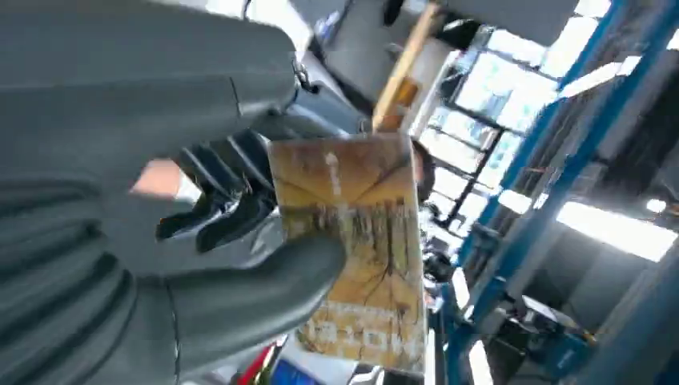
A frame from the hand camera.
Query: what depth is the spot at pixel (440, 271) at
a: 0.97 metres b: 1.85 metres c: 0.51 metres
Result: b: 1.85 metres
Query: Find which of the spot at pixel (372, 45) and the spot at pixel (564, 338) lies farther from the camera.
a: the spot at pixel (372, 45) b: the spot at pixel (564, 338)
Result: a: the spot at pixel (372, 45)
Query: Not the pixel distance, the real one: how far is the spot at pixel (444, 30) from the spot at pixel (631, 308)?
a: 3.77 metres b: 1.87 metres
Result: b: 1.87 metres
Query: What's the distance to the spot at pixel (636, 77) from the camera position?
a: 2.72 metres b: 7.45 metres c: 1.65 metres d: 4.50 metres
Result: a: 2.72 metres
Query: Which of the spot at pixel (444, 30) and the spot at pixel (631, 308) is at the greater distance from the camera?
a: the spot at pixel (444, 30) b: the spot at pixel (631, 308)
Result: a: the spot at pixel (444, 30)
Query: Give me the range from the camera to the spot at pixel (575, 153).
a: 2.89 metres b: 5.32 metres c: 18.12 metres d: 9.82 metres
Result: a: 2.89 metres
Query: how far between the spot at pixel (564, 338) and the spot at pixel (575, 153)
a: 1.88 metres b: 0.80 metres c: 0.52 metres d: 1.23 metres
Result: a: 1.88 metres
